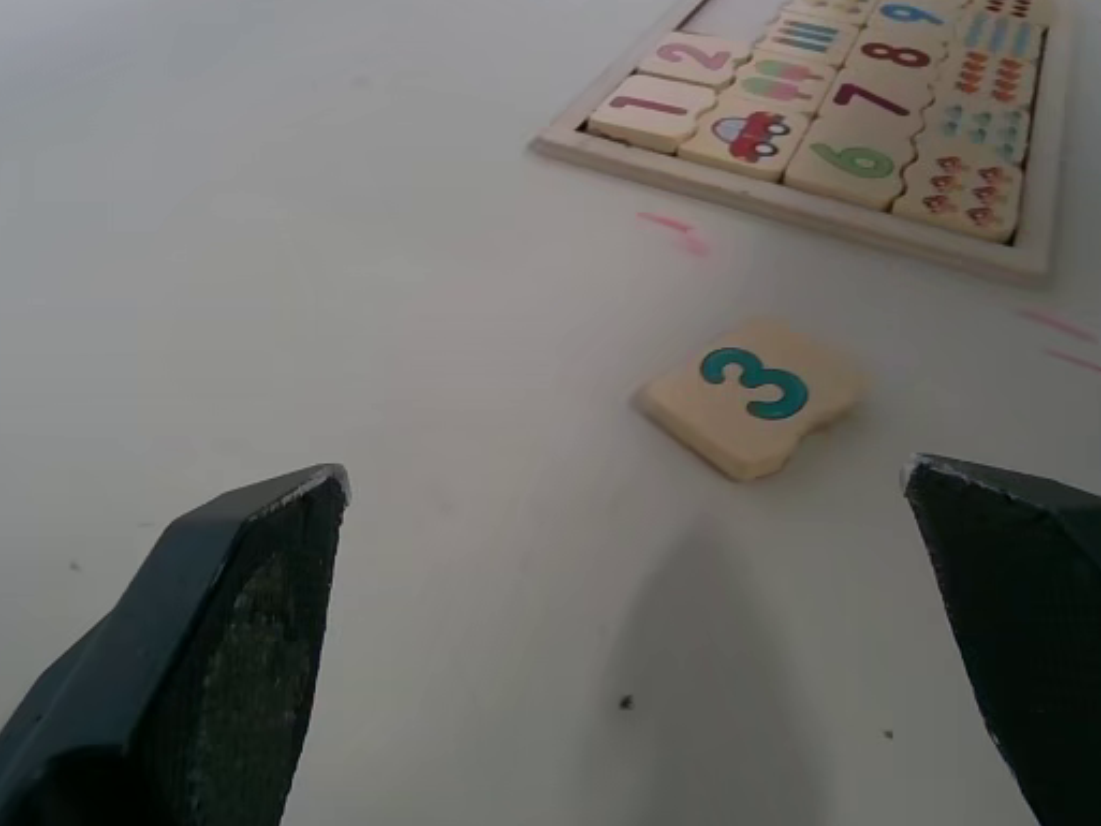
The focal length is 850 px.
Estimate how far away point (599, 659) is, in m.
0.12
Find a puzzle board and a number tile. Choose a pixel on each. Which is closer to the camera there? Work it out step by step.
Puzzle board: at (889, 112), depth ≈ 23.8 cm
Number tile: at (743, 402), depth ≈ 15.9 cm
Comparison: 15.9 < 23.8
Answer: number tile
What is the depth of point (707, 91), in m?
0.24
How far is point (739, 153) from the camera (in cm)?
22.0
